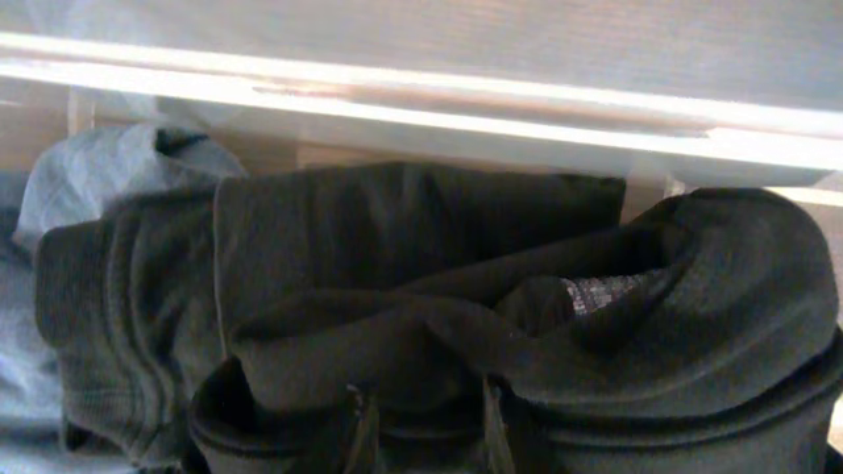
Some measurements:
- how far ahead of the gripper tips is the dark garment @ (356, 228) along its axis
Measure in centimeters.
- 3.7 cm along the approach axis.
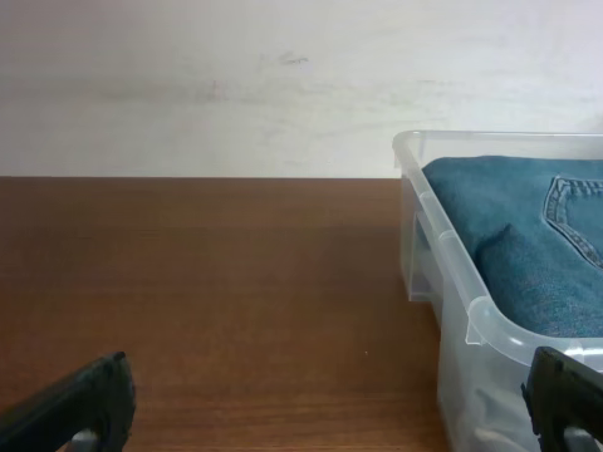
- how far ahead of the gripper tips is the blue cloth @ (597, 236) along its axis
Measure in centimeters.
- 18.9 cm along the approach axis.
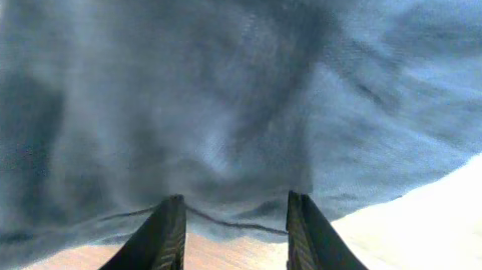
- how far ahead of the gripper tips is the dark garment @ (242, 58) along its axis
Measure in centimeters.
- 3.8 cm along the approach axis.
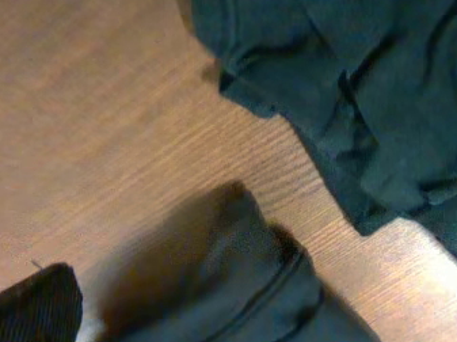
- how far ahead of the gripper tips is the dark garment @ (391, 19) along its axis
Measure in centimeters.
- 14.7 cm along the approach axis.
